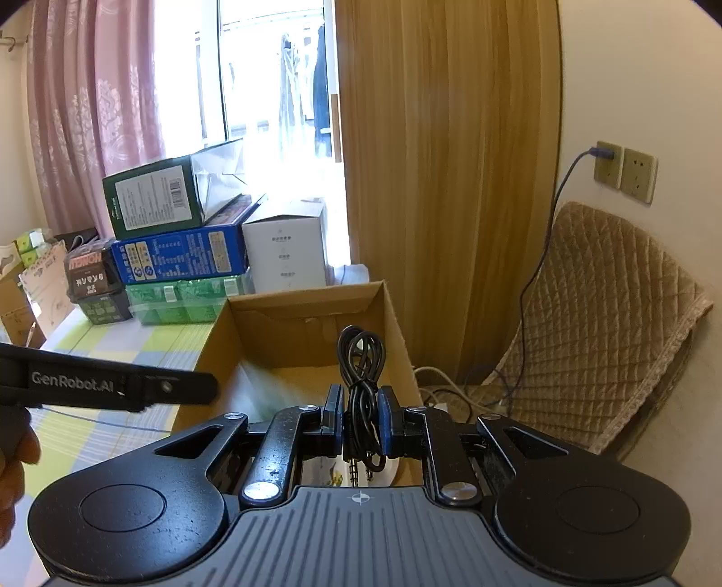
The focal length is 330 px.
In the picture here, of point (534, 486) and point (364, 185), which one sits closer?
point (534, 486)

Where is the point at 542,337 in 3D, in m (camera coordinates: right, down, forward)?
(0.407, 0.052, 0.685)

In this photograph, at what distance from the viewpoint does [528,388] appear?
733 mm

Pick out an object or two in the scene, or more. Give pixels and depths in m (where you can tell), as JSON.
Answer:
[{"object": "quilted brown cover", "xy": [600, 316], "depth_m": 0.497}, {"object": "coiled black audio cable", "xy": [361, 356]}, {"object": "wooden panel", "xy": [451, 180], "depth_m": 0.670}, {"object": "white box", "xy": [286, 253], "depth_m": 0.548}]

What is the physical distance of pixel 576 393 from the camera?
0.55m

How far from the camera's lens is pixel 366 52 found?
51.0 cm

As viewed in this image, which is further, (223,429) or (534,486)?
(223,429)

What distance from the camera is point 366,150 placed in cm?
62.6

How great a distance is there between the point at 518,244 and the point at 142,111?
164.1cm

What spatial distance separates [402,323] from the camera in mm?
873

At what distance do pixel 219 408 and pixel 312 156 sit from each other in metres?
1.90

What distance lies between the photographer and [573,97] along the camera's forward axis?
1.698 ft

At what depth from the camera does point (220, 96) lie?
1.31m

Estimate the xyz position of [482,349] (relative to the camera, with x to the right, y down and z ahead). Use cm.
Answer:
(35.2, 10.2, 94.2)

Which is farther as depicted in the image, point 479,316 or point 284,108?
point 284,108

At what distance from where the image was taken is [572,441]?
0.53 metres

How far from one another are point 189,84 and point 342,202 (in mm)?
1318

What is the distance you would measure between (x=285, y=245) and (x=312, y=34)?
6.001ft
